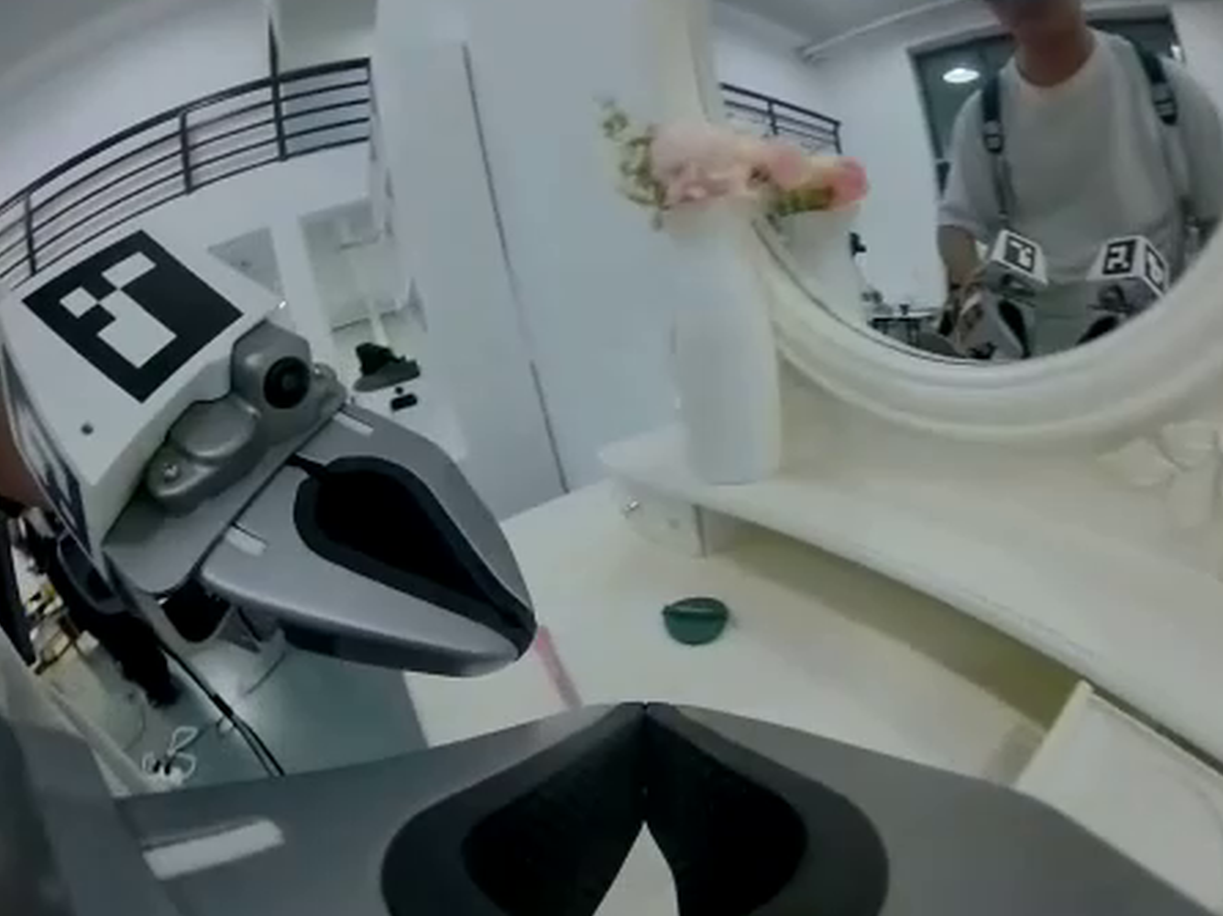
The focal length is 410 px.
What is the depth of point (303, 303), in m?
2.24
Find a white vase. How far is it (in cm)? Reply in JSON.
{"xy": [722, 341], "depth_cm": 34.2}
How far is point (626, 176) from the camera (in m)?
0.31
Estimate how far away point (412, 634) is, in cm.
10.8
